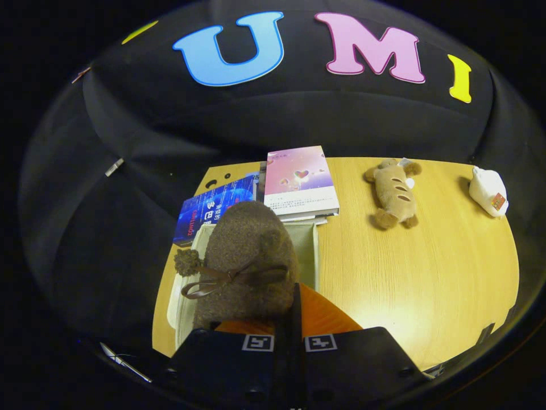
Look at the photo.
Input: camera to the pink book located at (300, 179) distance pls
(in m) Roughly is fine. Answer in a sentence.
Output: From where the picture was taken, the pink book located at (300, 179) is about 0.42 metres away.
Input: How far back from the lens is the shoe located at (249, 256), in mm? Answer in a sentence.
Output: The distance from the camera to the shoe located at (249, 256) is 134 millimetres.
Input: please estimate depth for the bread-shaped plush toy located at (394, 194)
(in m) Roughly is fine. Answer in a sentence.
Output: Measured from the camera, the bread-shaped plush toy located at (394, 194) is 0.37 metres away.
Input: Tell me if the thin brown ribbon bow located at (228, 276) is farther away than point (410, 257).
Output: No
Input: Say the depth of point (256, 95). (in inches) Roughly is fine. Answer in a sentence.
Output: Point (256, 95) is at a depth of 19 inches.
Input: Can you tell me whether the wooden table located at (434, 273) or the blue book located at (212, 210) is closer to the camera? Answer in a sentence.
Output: Looking at the wooden table located at (434, 273) and the blue book located at (212, 210), the camera sits closer to the wooden table.
